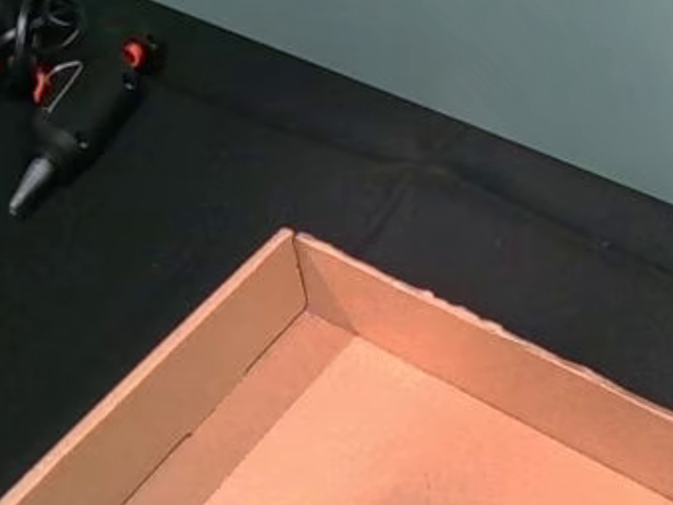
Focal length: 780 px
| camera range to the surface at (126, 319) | 30cm |
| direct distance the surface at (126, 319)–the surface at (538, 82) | 48cm |
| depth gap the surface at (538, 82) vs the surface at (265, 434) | 41cm |
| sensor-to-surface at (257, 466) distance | 26cm |
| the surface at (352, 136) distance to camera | 37cm |
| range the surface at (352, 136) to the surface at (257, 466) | 17cm |
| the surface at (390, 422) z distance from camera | 26cm |
